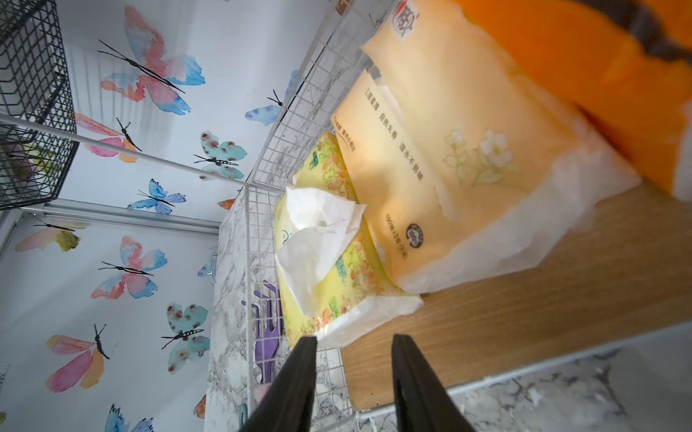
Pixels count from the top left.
The loose tissue at <318, 231>: how far in front of the fingers, along the direction the hand points?
(a) 3.2 cm
(b) 1.7 cm
(c) 6.0 cm
-> (c)
Tell me the up/down offset of the orange pack at <599, 74> relative to the end effector's line of sight in the wrist image.
(a) up 9.0 cm
(b) down 9.0 cm
-> (a)
Which way, and how far, should the hand shift sideways to be centered on the bottom board at <561, 299>?
(a) left 8.6 cm
(b) right 8.6 cm
-> (b)
In this image, how far are the gripper's fingertips from the peach pack at <449, 168>?
(a) 14.3 cm
(b) 8.0 cm
-> (b)
What distance lies between the yellow-green pack at <337, 285> and the tips of the gripper?
(a) 8.5 cm
(b) 4.0 cm
(c) 18.2 cm
-> (b)
